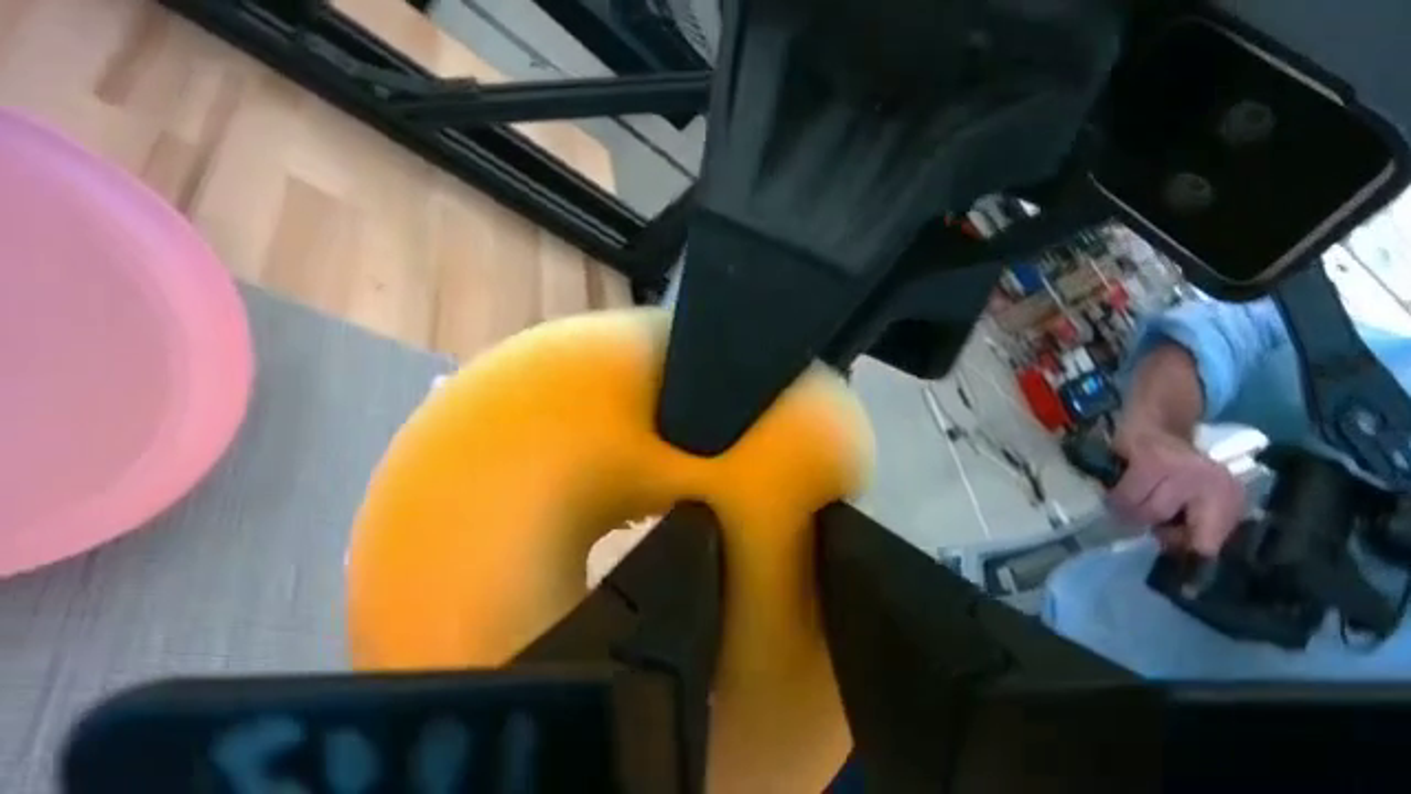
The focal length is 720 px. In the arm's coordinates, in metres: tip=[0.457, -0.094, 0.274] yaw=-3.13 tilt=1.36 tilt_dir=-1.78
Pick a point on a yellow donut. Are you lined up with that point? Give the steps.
Yellow donut: pixel (532, 459)
Going straight down, the gripper lands at: (777, 530)
Offset right in the image ≈ -0.035 m
Offset up in the image ≈ 0.002 m
Image right, in the arm's axes = (cos(yaw), sin(yaw)) = (cos(-3.13), sin(-3.13)) = (-1.000, -0.012)
Image up, in the arm's axes = (-sin(yaw), cos(yaw)) = (0.012, -1.000)
Move = offset right × image right + offset up × image up = -0.035 × (-1.000, -0.012) + 0.002 × (0.012, -1.000) = (0.035, -0.002) m
New position = tip + move = (0.457, -0.094) + (0.035, -0.002) = (0.492, -0.096) m
Distance to move = √(0.035² + (-0.002)²) = 0.035 m
Lined up (within 0.02 m)? 0.035 ≥ 0.02, so no
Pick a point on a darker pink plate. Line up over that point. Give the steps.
Darker pink plate: pixel (124, 329)
Going straight down, the gripper lands at: (777, 530)
Offset right in the image ≈ -0.131 m
Offset up in the image ≈ 0.181 m
Image right, in the arm's axes = (cos(yaw), sin(yaw)) = (cos(-3.13), sin(-3.13)) = (-1.000, -0.012)
Image up, in the arm's axes = (-sin(yaw), cos(yaw)) = (0.012, -1.000)
Move = offset right × image right + offset up × image up = -0.131 × (-1.000, -0.012) + 0.181 × (0.012, -1.000) = (0.133, -0.179) m
New position = tip + move = (0.457, -0.094) + (0.133, -0.179) = (0.590, -0.273) m
Distance to move = √(0.133² + (-0.179)²) = 0.223 m
Already lined up (within 0.02 m)? 0.223 ≥ 0.02, so no
